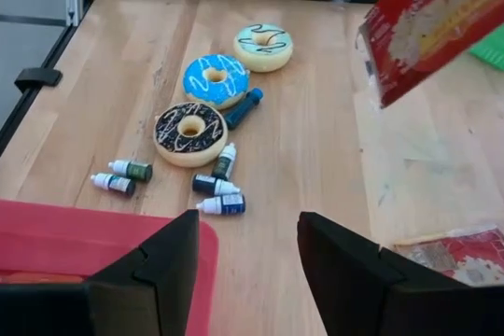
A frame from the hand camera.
How far off is the red popcorn packet located at (416, 32) from the hand's fingertips?
Options: 13.4 centimeters | 22.8 centimeters | 7.9 centimeters
22.8 centimeters
